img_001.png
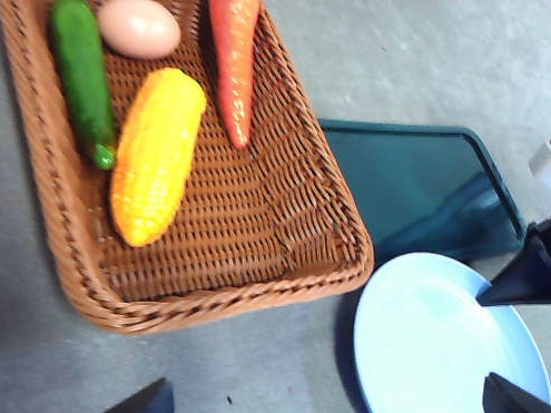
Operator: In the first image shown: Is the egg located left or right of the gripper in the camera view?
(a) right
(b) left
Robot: (b) left
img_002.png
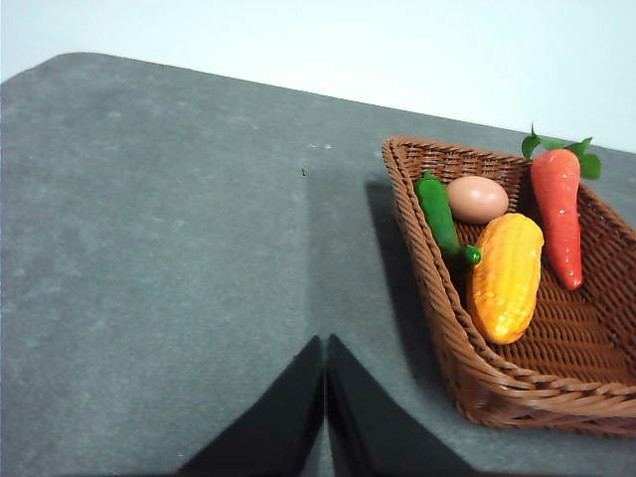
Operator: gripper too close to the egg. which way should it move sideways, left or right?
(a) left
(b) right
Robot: (a) left
